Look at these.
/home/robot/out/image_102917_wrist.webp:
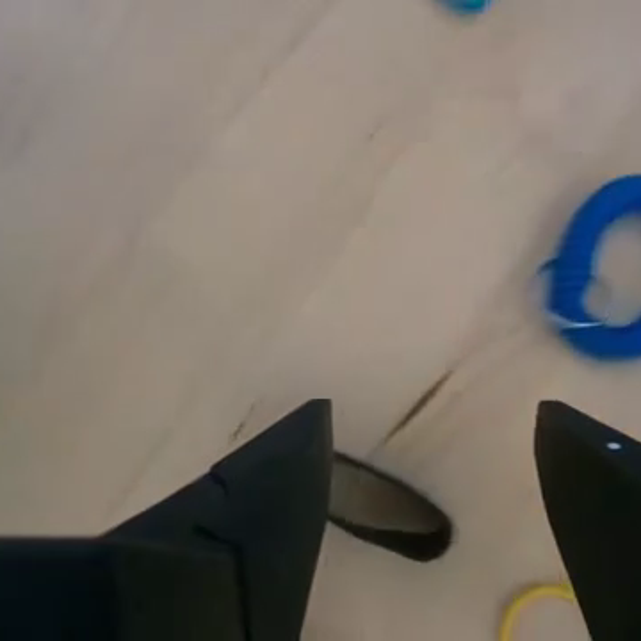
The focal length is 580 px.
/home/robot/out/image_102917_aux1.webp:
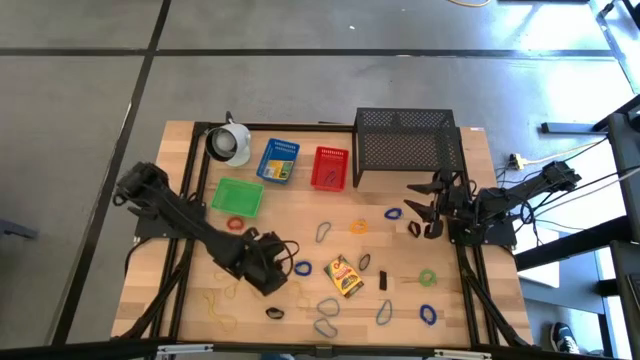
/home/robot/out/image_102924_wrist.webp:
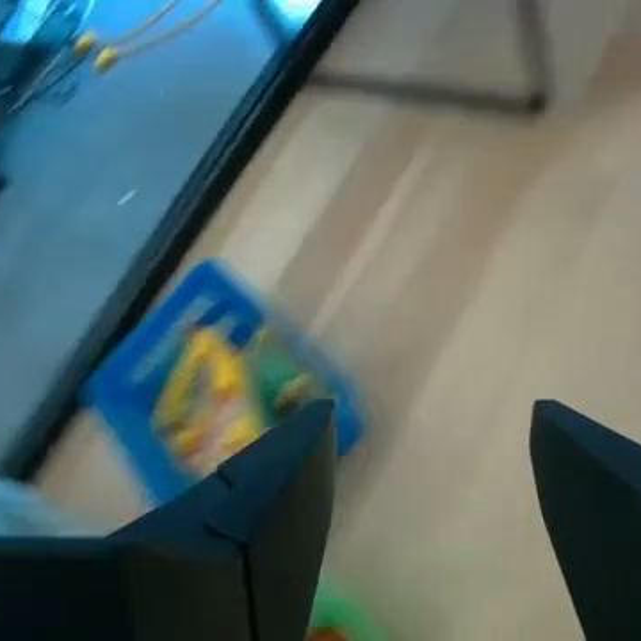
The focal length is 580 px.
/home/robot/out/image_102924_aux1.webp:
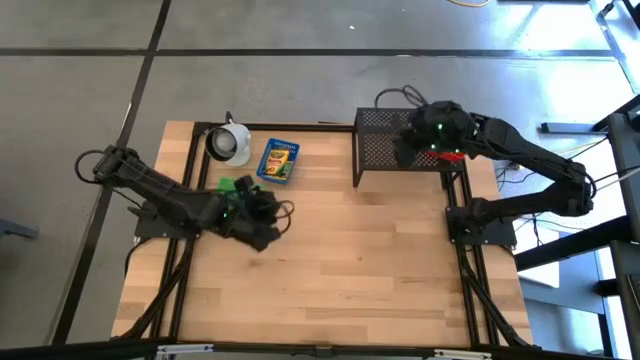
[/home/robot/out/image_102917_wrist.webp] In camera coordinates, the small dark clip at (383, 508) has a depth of 16.2 cm.
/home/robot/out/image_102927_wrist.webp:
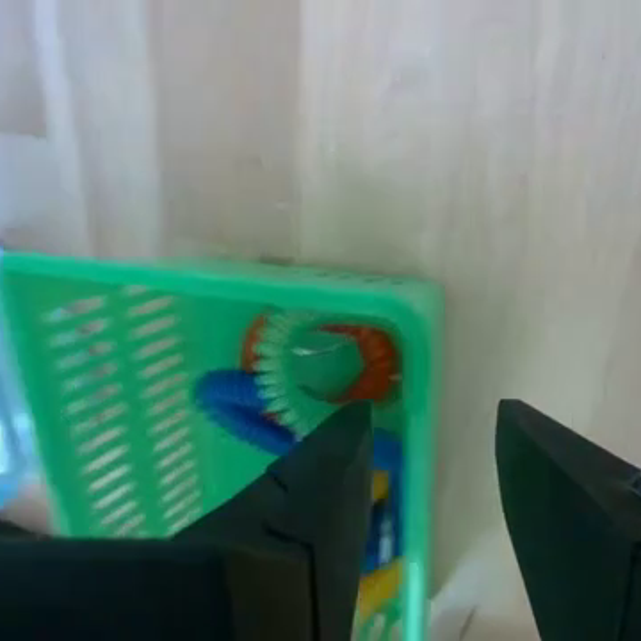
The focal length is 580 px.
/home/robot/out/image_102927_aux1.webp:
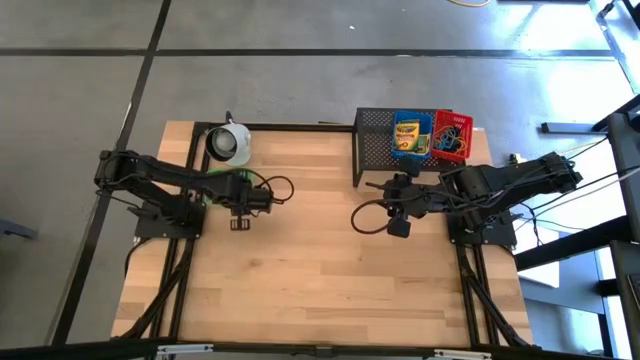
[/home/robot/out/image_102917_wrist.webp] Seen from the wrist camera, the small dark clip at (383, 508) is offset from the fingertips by 0.9 cm left.
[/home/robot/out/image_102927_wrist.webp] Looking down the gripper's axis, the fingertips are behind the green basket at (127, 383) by 6.9 cm.
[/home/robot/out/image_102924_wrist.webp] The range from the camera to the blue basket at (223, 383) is 33.7 cm.
